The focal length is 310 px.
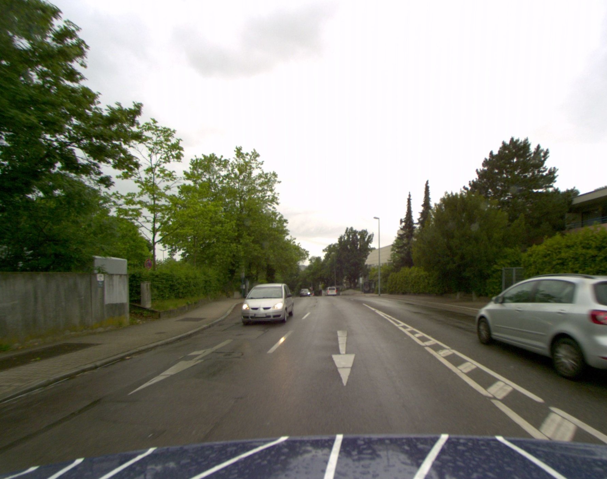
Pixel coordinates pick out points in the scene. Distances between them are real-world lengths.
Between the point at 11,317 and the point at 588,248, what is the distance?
706 inches

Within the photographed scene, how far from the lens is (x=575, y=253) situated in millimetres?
11645

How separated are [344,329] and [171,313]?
7951 mm

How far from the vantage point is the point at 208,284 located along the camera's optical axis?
24841 millimetres

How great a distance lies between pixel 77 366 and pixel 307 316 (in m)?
9.25

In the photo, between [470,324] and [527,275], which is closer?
[470,324]

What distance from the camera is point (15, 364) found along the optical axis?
6.93m

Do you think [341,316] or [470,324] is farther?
[341,316]

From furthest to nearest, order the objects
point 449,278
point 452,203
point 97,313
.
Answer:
point 449,278 > point 452,203 > point 97,313

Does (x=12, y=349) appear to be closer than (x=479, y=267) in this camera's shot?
Yes

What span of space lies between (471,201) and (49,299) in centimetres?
2065

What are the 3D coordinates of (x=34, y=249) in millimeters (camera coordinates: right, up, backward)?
(-10312, -513, -13537)

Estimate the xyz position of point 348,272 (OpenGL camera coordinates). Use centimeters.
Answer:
(1077, -759, -6964)

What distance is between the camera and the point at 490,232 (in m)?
18.1

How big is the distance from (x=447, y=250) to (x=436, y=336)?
13.3m

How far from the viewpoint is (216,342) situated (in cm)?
934

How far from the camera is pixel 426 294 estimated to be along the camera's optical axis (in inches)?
1171

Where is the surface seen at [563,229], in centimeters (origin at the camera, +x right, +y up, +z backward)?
(2303, 95, -2516)

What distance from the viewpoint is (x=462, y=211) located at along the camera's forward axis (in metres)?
19.4

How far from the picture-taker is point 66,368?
6.57 m

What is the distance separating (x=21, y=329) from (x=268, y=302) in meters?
6.66

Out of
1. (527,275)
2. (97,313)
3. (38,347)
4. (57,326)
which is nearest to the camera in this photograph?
(38,347)

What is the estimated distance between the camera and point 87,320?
31.9 feet
